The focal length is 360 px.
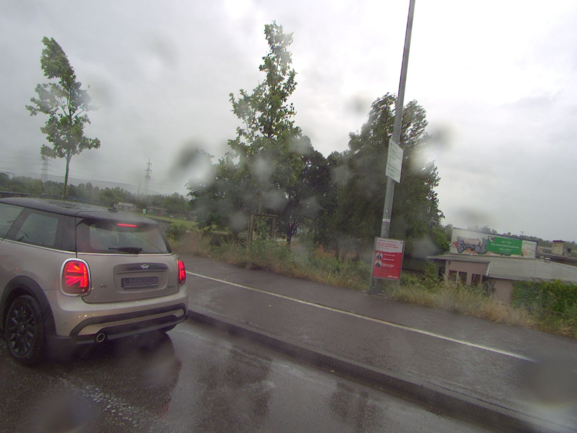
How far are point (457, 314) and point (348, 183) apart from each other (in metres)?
25.9

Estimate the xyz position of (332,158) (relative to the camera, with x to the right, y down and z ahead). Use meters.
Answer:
(4.85, -6.19, 39.81)

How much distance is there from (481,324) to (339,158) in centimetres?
3507

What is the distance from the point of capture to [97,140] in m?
16.7

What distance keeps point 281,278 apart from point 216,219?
108ft

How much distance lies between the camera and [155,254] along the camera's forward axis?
3707mm

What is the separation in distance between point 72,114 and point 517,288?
22.5 metres

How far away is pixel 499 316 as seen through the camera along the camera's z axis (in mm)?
6925

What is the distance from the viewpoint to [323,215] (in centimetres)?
4916

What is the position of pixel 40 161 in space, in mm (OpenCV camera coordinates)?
(-14514, -3077, 20530)

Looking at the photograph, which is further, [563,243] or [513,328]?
[563,243]

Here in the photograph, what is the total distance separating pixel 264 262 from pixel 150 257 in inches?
240

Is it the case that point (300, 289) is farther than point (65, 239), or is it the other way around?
point (300, 289)

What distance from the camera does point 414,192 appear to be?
35.2 m

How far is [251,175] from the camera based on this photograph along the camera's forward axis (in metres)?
11.6

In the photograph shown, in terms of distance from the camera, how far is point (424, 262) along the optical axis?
52197mm

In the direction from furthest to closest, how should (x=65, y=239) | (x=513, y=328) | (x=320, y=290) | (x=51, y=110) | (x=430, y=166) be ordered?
(x=430, y=166)
(x=51, y=110)
(x=320, y=290)
(x=513, y=328)
(x=65, y=239)

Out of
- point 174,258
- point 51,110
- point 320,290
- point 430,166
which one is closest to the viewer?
point 174,258

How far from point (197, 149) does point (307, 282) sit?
126 feet

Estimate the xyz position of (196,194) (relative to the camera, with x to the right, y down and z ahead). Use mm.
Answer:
(-11196, -2526, 42999)

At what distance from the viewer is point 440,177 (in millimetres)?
52201

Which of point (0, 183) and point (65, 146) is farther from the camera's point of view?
point (0, 183)

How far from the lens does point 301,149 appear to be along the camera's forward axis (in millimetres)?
10369
